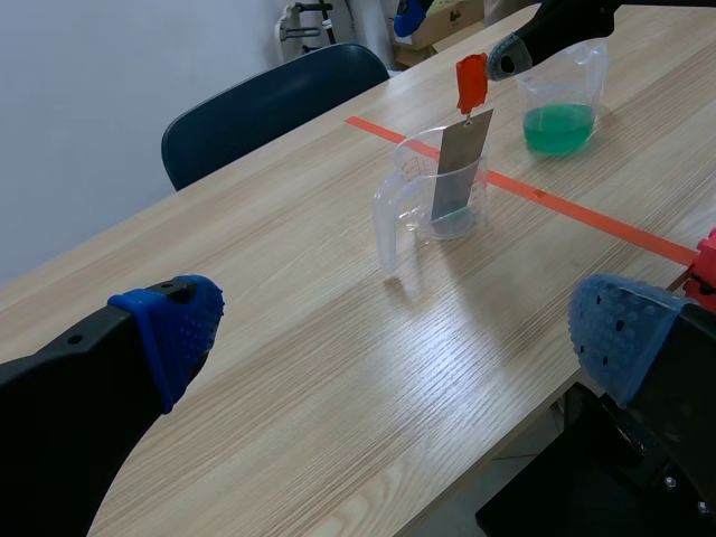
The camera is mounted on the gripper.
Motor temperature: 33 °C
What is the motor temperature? The motor temperature is 33 °C.
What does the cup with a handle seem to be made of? It seems to be made of clear plastic.
hey which is further back, point <499, 31> or point <323, 455> point <499, 31>
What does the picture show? A wooden-looking table with an orange-red line of tape, two clear cups, one holding a flat metal blade and one holding green liquid, with dark gripper parts around the edges and a dark chair behind.
Along the viewing direction, how far away is point <612, 256>? roughly 37.8 cm
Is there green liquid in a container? Yes, there is.
Which is nearer to the camera, would you say: the dark blue chair at pixel <270, 112> or point <238, 53>? the dark blue chair at pixel <270, 112>
